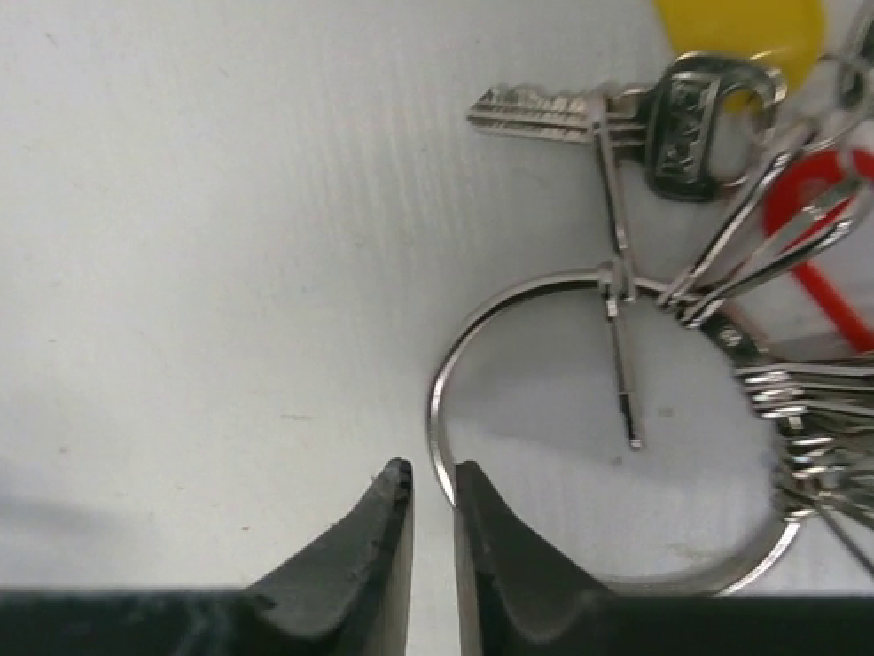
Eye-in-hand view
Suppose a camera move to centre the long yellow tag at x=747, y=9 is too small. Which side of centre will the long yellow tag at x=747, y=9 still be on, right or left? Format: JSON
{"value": "right"}
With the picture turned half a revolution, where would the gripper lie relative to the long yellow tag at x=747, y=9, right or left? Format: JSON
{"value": "right"}
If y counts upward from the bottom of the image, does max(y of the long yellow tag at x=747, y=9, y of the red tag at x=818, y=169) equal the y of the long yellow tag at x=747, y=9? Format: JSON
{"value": "yes"}
